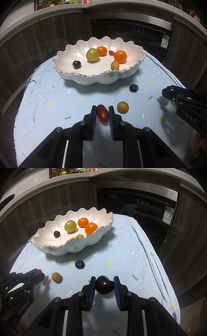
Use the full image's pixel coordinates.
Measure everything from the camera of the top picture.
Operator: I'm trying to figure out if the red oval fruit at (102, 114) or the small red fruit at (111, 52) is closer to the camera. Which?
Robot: The red oval fruit.
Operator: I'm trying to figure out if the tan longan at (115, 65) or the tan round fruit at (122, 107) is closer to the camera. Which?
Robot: The tan round fruit.
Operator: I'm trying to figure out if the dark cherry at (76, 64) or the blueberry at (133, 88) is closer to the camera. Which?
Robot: The blueberry.
